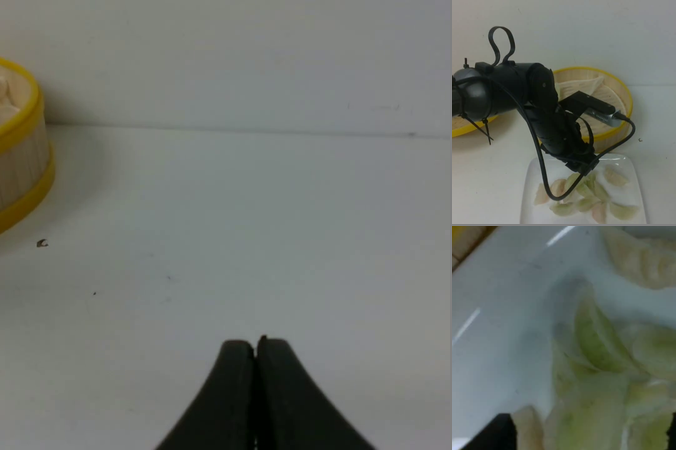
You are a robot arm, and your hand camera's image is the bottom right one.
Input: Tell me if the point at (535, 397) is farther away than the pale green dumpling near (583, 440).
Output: yes
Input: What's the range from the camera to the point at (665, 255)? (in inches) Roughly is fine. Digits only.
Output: 7
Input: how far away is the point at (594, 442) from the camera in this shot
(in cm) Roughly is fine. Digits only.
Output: 15
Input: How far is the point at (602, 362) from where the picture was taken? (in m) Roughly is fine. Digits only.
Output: 0.17
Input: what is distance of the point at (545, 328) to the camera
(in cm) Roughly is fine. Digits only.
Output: 18
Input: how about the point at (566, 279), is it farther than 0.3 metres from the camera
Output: no
